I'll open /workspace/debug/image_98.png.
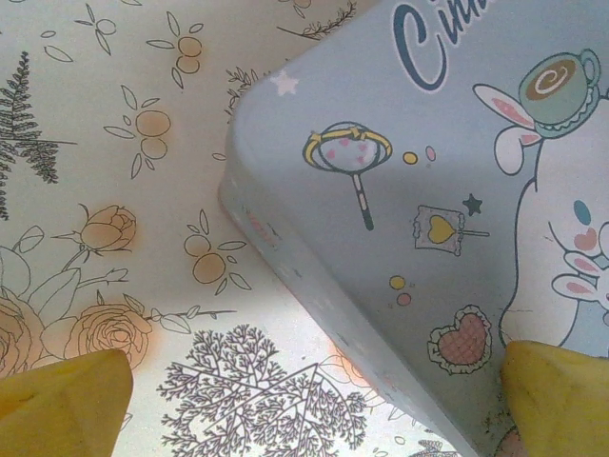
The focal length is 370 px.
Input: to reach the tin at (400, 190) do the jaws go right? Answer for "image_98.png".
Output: yes
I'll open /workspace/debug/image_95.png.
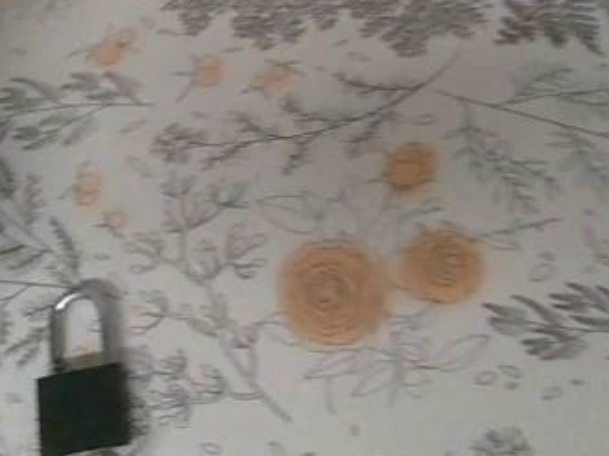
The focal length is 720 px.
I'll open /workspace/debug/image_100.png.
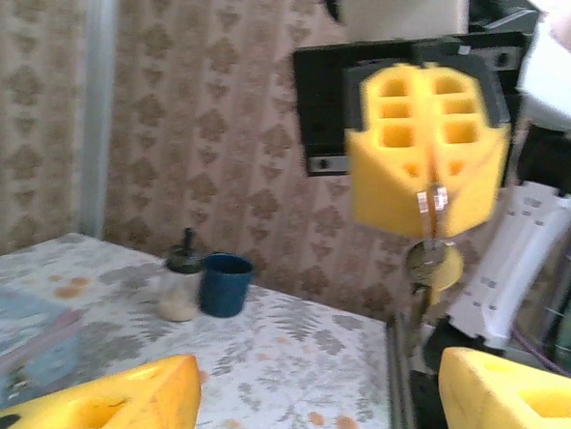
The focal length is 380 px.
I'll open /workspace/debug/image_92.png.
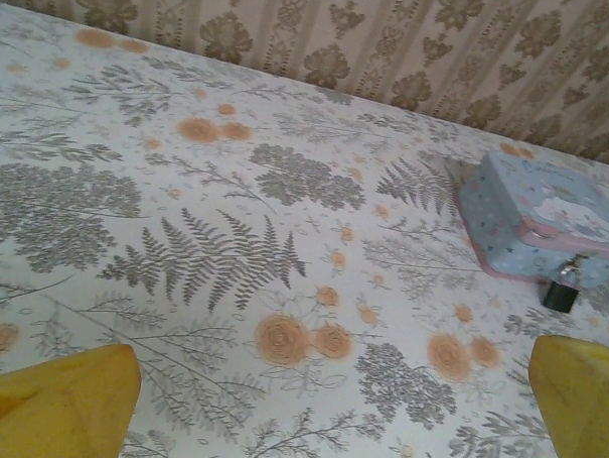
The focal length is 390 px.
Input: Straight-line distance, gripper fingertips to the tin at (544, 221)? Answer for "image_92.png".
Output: 372 millimeters
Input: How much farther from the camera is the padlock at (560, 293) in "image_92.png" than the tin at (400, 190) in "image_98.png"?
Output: 326 millimeters
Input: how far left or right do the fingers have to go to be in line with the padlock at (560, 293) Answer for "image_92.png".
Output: 248 millimeters to the right
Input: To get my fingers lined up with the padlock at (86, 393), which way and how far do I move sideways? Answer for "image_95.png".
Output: 60 millimeters to the left
